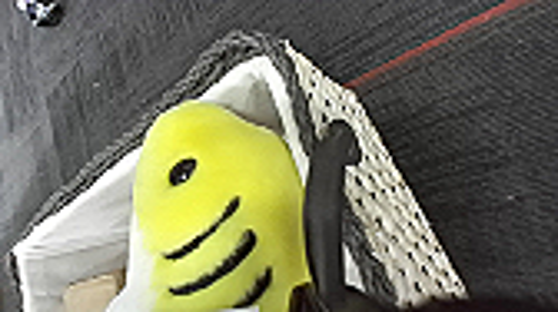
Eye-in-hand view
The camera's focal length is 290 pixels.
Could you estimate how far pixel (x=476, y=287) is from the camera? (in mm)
267mm.
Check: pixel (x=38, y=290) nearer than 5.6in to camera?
No.
